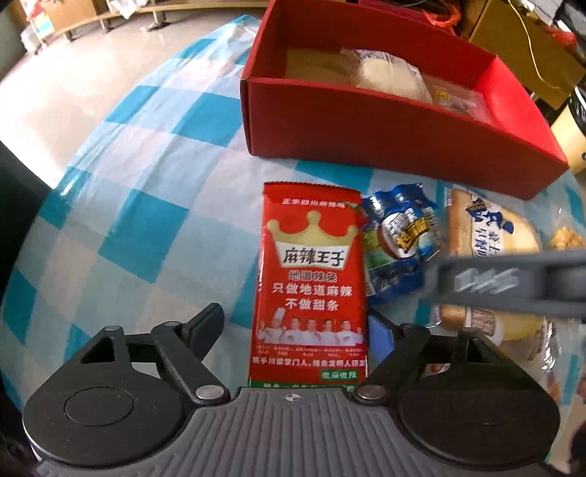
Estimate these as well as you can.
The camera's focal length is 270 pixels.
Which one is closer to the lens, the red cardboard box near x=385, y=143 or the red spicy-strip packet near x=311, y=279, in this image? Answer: red spicy-strip packet
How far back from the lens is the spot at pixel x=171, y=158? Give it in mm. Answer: 189
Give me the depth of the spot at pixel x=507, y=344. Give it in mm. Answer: 154
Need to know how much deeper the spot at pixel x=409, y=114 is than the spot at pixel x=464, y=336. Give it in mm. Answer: 60
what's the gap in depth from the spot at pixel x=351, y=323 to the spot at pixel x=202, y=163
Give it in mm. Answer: 64
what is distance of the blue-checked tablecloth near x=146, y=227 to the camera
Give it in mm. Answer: 171
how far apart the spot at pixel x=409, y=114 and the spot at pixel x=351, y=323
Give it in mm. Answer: 125
